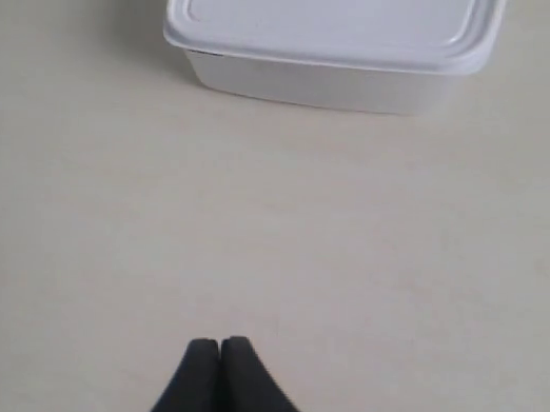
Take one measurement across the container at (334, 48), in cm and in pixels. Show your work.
Physical span ≈ 18.0 cm
Edge pixels: (187, 56), (489, 56)
Apparent span = 489 - 187 = 302 px
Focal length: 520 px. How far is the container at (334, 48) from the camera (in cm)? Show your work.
Distance = focal length · physical span / apparent span = 520 · 18.0 / 302 = 31.0 cm
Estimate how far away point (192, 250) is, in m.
0.36
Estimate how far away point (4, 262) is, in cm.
38.8
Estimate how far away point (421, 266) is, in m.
0.32
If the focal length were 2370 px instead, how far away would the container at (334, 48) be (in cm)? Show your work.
Distance = focal length · physical span / apparent span = 2370 · 18.0 / 302 = 141.3 cm
